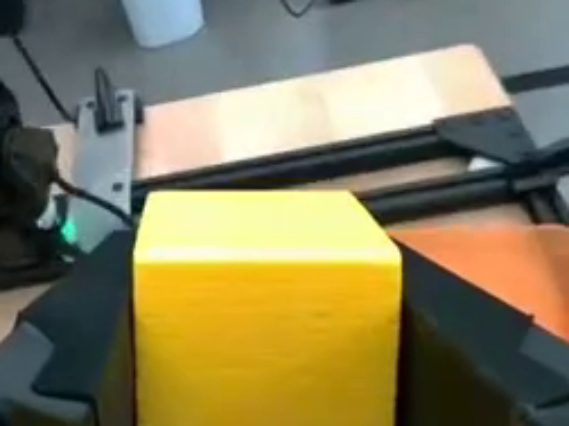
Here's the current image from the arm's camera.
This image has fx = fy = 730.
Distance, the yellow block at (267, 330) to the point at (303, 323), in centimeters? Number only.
0.4

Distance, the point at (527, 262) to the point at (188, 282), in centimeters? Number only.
40.5

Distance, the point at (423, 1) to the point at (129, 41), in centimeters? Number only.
90.3

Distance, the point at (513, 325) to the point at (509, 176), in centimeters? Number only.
46.4

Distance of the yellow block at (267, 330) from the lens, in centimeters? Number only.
8.2

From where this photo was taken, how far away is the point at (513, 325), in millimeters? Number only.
81

